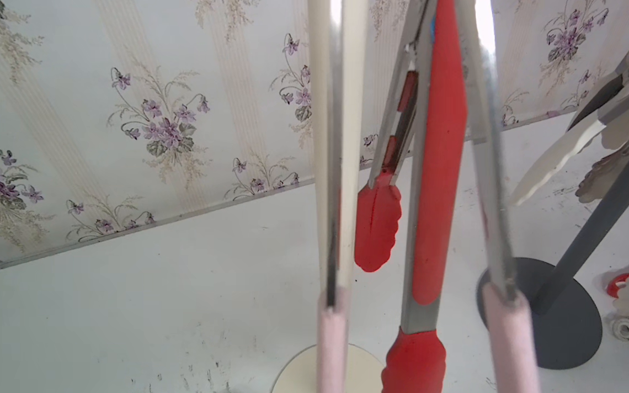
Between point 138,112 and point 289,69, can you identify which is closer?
point 138,112

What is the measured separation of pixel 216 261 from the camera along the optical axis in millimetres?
509

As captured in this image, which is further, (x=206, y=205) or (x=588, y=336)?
(x=206, y=205)

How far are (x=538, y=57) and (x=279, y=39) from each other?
17.86 inches

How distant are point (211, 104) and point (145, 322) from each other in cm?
27.2

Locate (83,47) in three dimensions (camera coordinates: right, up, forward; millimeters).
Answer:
(-244, 147, 421)

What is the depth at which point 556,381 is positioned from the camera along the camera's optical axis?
375 millimetres

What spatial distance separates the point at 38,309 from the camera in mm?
476

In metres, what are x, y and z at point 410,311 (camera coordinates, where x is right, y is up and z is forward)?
(0.041, -0.046, 0.154)

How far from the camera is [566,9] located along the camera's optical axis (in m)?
0.597

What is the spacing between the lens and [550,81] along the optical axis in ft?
2.219

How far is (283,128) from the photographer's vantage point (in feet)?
1.851

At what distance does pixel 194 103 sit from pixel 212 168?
3.88 inches

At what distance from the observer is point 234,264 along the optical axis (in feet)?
1.652

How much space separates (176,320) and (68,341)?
12.7 centimetres

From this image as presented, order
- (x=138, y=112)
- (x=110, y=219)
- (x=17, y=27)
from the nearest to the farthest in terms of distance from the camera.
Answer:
(x=17, y=27)
(x=138, y=112)
(x=110, y=219)

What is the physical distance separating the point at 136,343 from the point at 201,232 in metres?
0.162

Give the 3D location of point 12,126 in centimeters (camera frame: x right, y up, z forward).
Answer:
(-34.1, 7.2, 44.5)

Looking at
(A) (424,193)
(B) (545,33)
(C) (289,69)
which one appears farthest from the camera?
(B) (545,33)

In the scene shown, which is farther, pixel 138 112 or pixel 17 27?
pixel 138 112

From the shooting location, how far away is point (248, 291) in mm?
475

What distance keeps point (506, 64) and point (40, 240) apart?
0.767 m

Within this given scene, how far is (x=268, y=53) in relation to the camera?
49.5cm
